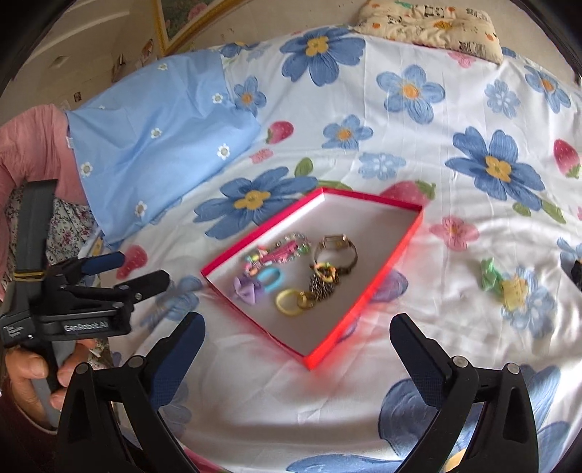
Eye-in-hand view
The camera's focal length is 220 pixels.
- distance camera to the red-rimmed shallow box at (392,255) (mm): 241
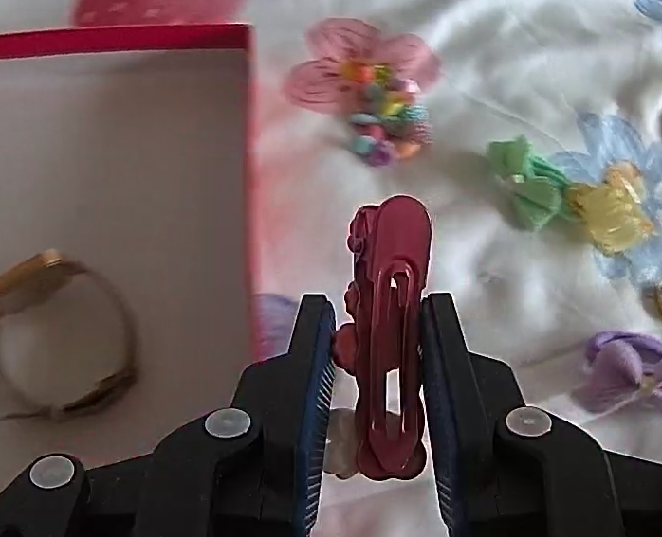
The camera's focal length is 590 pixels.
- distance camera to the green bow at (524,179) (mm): 254
